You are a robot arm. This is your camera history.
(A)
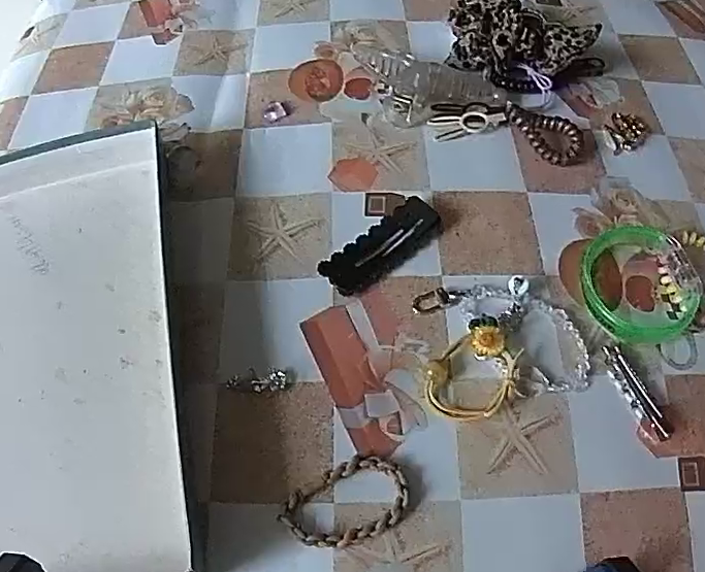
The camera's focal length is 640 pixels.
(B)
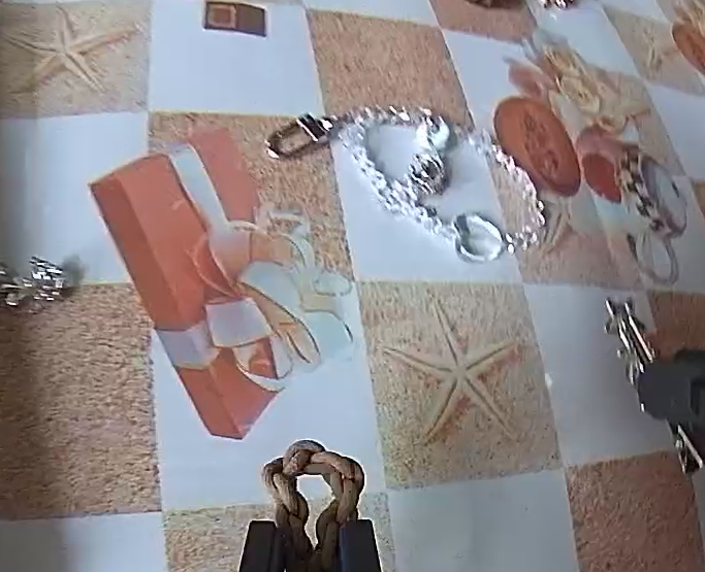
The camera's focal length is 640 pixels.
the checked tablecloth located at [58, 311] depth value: 0.165 metres
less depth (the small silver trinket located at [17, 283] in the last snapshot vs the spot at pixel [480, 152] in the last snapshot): The small silver trinket located at [17, 283] in the last snapshot
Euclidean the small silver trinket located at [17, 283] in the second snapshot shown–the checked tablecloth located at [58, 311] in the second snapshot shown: 0.015 metres
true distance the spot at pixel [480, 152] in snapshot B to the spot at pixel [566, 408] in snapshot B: 0.102 metres
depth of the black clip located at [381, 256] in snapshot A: 0.370 metres
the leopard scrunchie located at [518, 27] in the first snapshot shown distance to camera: 0.430 metres
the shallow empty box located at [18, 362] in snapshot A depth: 0.331 metres
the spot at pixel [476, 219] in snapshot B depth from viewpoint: 0.224 metres
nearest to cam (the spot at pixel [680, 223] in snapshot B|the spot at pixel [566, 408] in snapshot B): The spot at pixel [566, 408] in snapshot B
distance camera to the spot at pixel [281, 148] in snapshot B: 0.212 metres
